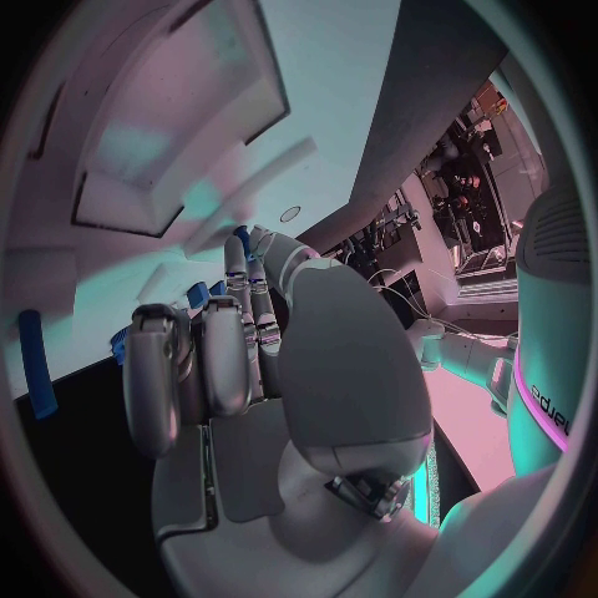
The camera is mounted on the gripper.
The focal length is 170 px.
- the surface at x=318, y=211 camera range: 21 cm.
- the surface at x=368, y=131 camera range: 10 cm.
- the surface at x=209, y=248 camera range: 12 cm.
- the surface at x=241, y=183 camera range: 9 cm.
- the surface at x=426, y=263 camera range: 248 cm.
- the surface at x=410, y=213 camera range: 118 cm.
